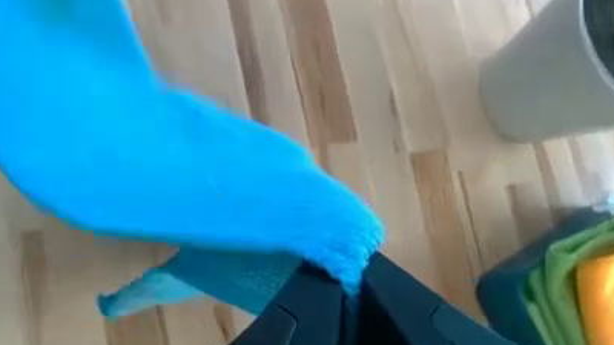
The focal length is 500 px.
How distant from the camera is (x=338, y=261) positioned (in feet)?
0.299

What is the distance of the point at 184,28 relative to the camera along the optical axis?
402 millimetres

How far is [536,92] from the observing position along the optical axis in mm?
406

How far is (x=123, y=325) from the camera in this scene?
0.339m

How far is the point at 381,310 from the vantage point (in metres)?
0.074

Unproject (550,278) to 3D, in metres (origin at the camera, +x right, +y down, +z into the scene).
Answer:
(0.181, 0.079, 0.372)

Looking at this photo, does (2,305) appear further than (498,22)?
No

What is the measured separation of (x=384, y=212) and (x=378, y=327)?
35.2 centimetres

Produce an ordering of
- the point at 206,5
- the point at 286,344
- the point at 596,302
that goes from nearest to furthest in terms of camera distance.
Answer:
the point at 286,344
the point at 596,302
the point at 206,5

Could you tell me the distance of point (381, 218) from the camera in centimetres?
42.1

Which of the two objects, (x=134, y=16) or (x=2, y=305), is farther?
(x=134, y=16)

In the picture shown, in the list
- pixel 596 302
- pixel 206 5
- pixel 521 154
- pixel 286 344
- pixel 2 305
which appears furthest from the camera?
pixel 521 154

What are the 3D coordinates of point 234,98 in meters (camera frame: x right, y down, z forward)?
(-0.059, -0.060, 0.403)

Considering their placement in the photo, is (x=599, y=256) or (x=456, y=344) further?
(x=599, y=256)

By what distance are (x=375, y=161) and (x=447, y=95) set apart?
0.104m

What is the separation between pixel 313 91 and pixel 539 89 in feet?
0.597

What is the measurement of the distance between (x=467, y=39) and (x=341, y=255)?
0.452m

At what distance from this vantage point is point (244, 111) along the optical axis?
403 millimetres

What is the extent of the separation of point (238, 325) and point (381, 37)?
0.283m

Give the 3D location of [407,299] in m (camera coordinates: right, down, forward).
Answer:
(0.015, 0.019, 0.075)

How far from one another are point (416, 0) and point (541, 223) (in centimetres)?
24.4

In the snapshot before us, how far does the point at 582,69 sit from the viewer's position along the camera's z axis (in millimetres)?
353

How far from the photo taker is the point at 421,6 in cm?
48.4
